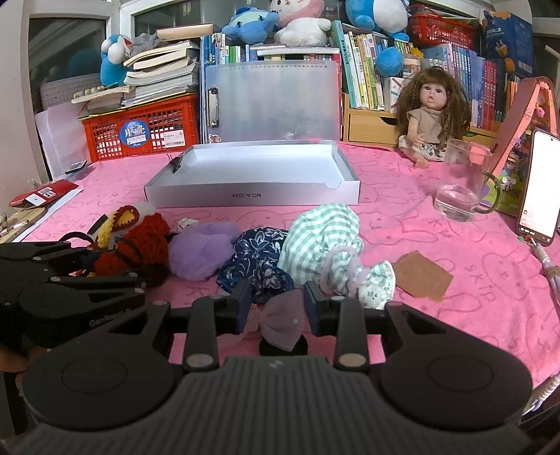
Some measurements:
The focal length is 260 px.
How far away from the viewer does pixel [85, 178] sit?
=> ~50.7 centimeters.
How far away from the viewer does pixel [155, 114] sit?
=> ~58.0 centimeters.
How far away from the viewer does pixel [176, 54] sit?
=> ~49.1 centimeters.
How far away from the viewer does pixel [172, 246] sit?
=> ~21.2 centimeters.
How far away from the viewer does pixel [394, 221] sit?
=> ~29.9 centimeters.
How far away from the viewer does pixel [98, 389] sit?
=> ~3.8 centimeters.
